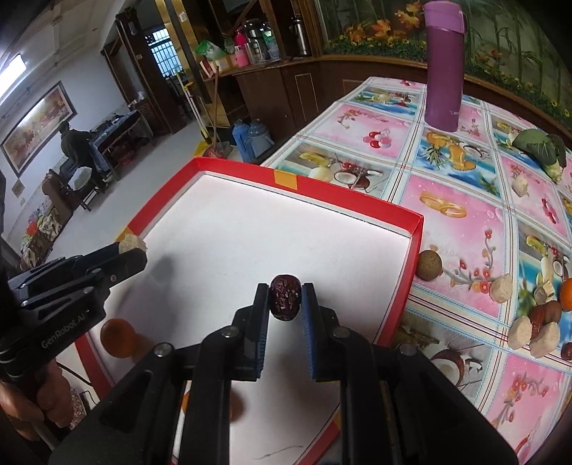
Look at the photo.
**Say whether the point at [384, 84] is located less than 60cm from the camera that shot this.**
Yes

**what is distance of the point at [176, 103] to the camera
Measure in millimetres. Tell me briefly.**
Along the camera's viewing axis, the point at [176, 103] is 2815mm out.

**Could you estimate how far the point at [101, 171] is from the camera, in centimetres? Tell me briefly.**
The point at [101, 171] appears at a camera distance of 235.4cm.

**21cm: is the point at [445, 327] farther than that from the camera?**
No

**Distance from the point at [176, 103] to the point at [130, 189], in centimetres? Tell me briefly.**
The point at [130, 189] and the point at [176, 103] are 171.8cm apart.

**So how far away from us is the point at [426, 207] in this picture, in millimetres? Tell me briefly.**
From the lens, the point at [426, 207] is about 180mm away.

